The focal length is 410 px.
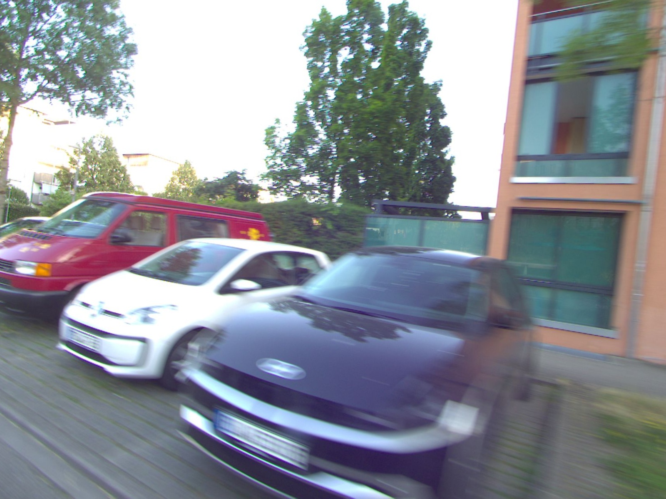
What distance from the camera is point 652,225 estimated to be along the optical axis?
24.9 ft

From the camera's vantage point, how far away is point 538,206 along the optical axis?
8.59 metres

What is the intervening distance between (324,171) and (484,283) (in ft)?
39.9

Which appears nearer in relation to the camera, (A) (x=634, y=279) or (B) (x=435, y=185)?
(A) (x=634, y=279)

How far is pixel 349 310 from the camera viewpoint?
9.70 ft

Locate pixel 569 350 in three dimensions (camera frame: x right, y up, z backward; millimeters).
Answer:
(4517, -1866, -7828)

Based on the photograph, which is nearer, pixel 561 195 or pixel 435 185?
pixel 561 195

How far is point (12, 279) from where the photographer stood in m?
4.93

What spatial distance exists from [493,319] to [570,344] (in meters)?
6.43

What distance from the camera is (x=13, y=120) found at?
9.71m

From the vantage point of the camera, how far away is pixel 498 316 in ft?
9.71

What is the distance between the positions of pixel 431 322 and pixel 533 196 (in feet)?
23.2

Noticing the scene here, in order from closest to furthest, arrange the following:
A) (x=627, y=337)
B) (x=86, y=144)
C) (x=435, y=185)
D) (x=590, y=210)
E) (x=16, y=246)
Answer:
(x=16, y=246) < (x=627, y=337) < (x=590, y=210) < (x=435, y=185) < (x=86, y=144)

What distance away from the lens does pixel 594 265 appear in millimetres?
8281

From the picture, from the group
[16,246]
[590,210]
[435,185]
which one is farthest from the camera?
[435,185]

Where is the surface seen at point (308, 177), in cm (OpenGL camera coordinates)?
(-95, 261, -1557)

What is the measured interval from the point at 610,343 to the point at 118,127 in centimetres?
1301

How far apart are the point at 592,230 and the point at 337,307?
24.5 feet

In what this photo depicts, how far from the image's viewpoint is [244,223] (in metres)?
7.86

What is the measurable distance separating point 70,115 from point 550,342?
13.2 m

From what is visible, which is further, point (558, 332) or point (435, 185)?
point (435, 185)

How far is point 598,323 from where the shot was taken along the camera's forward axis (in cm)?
820

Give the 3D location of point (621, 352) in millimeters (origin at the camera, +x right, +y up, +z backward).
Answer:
(5411, -1859, -7697)
